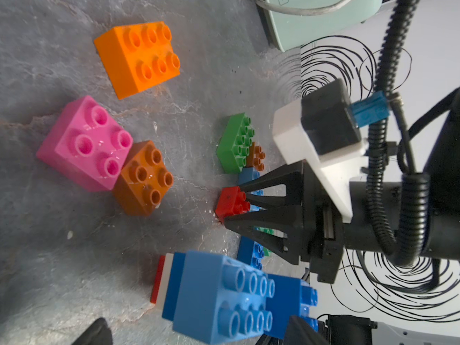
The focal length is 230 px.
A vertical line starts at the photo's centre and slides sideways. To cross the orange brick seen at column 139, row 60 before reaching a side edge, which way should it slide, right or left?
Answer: left
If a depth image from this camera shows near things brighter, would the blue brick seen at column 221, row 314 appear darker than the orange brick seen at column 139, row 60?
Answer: no
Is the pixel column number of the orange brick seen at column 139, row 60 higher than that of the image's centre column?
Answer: no
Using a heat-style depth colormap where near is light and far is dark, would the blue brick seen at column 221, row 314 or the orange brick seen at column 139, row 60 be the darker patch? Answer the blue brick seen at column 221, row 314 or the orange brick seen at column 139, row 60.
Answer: the orange brick
